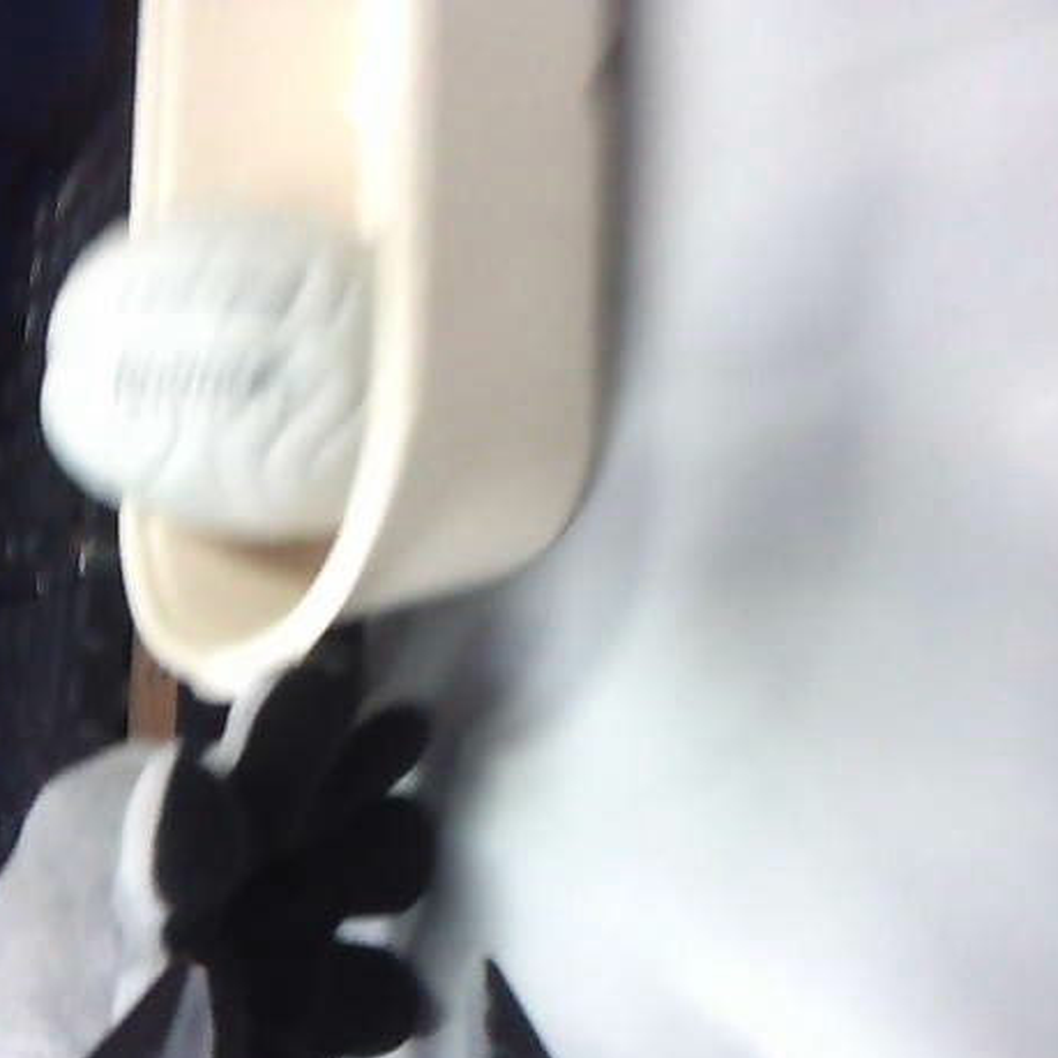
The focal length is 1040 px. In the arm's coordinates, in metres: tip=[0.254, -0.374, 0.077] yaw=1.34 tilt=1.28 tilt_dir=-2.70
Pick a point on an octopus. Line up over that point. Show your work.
Octopus: pixel (224, 888)
Going straight down, the gripper lands at: (805, 977)
Offset right in the image ~ -0.053 m
Offset up in the image ~ 0.009 m
Image right, in the arm's axes = (cos(yaw), sin(yaw)) = (cos(1.34), sin(1.34)) = (0.229, 0.973)
Image up, in the arm's axes = (-sin(yaw), cos(yaw)) = (-0.973, 0.229)
Move = offset right * image right + offset up * image up = -0.053 * (0.229, 0.973) + 0.009 * (-0.973, 0.229) = (-0.021, -0.050) m
Goal = tip + move = (0.254, -0.374) + (-0.021, -0.050) = (0.233, -0.424) m
Length of the move = sqrt((-0.021)**2 + (-0.050)**2) = 0.054 m
Lined up before moving (within 0.02 m)? 0.054 >= 0.02, so no
